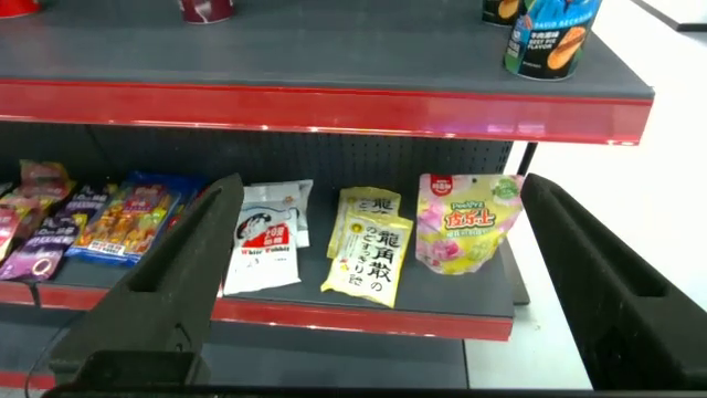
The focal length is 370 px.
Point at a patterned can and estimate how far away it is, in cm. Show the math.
Position in the image: (554, 23)
Opposite edges: (515, 23), (583, 45)
Span in pixels = √((583 - 515)² + (45 - 23)²) = 71 px
Actual span ≈ 5.9 cm
Distance from the camera = focal length · actual span / span in pixels = 370 · 5.9 / 71 = 30.7 cm
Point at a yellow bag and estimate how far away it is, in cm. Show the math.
Position in the image: (367, 264)
Opposite edges: (341, 249), (402, 263)
Span in pixels = √((402 - 341)² + (263 - 249)²) = 63 px
Actual span ≈ 11.9 cm
Distance from the camera = focal length · actual span / span in pixels = 370 · 11.9 / 63 = 69.9 cm
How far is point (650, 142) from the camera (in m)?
1.75
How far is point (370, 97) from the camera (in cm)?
33.0
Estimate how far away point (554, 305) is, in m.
1.20
